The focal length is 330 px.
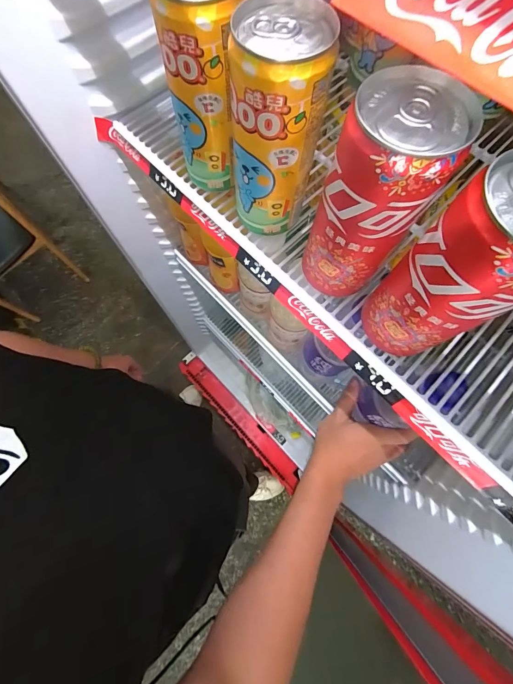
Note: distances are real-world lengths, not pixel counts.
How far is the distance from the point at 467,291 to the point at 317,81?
0.125m

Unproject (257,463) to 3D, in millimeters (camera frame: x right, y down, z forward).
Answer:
(2, 515, 1485)

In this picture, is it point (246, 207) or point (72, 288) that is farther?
point (72, 288)

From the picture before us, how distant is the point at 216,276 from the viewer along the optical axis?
18.99 inches

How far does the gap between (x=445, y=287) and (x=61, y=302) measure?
1839mm

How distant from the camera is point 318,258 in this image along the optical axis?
0.749ft

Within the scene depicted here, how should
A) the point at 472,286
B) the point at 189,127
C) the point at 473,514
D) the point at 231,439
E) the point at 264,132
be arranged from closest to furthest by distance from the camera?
the point at 472,286, the point at 264,132, the point at 189,127, the point at 473,514, the point at 231,439

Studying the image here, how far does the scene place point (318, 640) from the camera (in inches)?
37.78

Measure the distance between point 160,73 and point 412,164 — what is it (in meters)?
0.304

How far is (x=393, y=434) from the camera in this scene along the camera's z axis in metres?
0.392

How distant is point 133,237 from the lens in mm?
494

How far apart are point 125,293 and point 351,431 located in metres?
1.496

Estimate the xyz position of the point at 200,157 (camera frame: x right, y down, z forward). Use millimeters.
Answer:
(-46, -150, 251)

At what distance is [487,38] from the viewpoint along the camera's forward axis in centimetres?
6.3

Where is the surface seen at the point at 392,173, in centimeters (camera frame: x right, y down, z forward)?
(5.9, -7.3, 13.7)

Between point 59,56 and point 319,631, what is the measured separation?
1.297 m

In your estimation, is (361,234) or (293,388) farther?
(293,388)

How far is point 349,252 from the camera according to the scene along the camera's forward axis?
0.200 m

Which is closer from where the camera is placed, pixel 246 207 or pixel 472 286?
pixel 472 286

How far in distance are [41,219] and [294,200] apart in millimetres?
2073

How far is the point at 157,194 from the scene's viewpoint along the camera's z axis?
1.399 ft

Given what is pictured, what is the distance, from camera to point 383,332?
232mm

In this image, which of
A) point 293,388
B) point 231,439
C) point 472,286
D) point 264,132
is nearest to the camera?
point 472,286
